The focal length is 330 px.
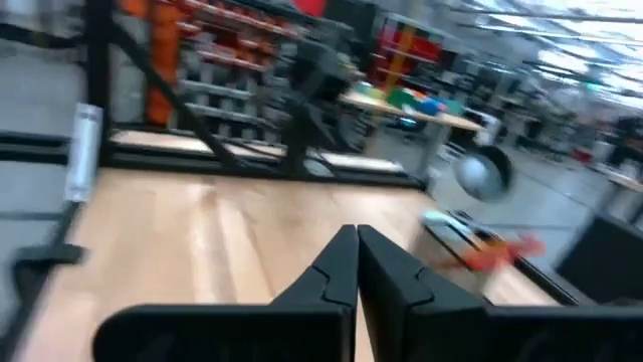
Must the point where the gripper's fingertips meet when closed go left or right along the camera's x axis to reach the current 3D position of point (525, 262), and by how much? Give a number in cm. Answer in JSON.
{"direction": "right", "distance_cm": 37.7}

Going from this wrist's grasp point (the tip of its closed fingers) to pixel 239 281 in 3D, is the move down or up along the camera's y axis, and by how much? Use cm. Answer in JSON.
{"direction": "down", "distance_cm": 10.6}

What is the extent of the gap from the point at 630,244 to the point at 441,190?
2321 millimetres

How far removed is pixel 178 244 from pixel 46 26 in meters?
4.42

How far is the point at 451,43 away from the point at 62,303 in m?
5.36

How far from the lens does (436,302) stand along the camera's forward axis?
0.189 ft

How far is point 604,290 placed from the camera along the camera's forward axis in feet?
7.10

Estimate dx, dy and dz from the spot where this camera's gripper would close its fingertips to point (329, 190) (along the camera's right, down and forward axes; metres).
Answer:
(0.003, 0.000, 0.602)

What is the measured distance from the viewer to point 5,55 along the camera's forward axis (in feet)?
10.48

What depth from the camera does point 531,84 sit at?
5032 millimetres

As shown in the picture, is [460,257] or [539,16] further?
[539,16]

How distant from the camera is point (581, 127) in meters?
5.10

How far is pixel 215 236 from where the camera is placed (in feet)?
1.54

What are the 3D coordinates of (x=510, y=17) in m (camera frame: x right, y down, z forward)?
(2.819, -2.459, 4.783)

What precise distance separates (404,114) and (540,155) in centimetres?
405.2

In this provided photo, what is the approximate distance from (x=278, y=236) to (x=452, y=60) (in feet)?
16.17

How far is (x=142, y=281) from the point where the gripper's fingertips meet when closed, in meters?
0.35

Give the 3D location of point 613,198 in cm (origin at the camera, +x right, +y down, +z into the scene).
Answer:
(218.6, 12.5, 239.9)

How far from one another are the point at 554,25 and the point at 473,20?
1181mm

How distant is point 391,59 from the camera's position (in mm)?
4517

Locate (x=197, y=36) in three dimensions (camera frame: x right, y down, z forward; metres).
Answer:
(-0.788, -0.913, 2.019)

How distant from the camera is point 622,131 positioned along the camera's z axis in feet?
16.40

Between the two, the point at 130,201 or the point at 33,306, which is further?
the point at 130,201

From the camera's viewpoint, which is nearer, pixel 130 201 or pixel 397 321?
pixel 397 321

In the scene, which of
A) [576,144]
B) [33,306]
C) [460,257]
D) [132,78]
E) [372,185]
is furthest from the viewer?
[576,144]

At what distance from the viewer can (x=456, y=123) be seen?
2864 mm

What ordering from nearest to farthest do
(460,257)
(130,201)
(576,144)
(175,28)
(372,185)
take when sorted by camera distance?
(460,257), (130,201), (372,185), (175,28), (576,144)
